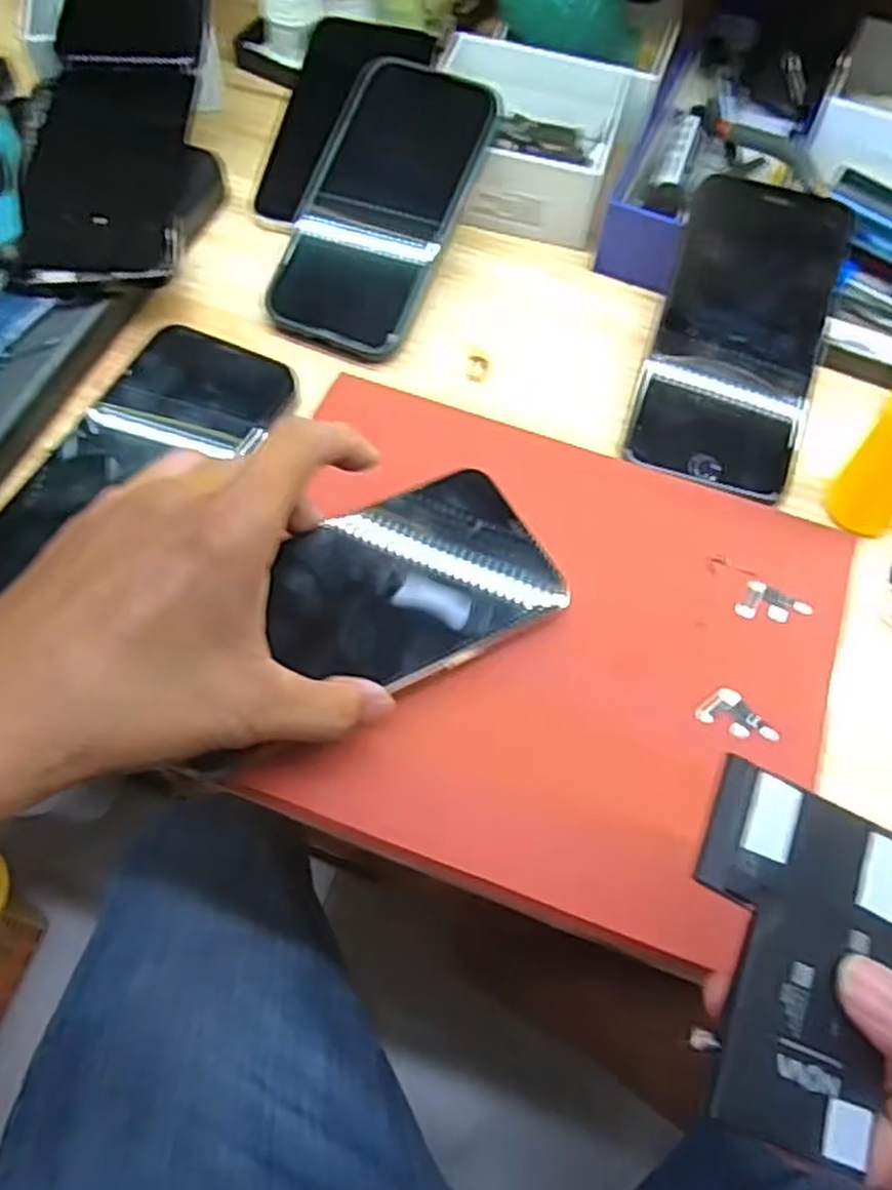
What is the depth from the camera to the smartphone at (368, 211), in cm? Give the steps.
Edge pixels: (438, 70), (323, 346)
Real size parallel to the image plane: about 14.8 cm
Apparent size = sqrt((438 - 323)^2 + (346 - 70)^2) = 299 px
Focal length: about 820 px
Depth = focal length * real size / apparent size = 820 * 14.8 / 299 = 40.6 cm
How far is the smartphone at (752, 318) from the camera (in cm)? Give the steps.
Edge pixels: (777, 185), (700, 482)
Real size parallel to the image plane: about 14.5 cm
Apparent size = sqrt((777 - 700)^2 + (482 - 185)^2) = 307 px
Depth = focal length * real size / apparent size = 820 * 14.5 / 307 = 38.7 cm
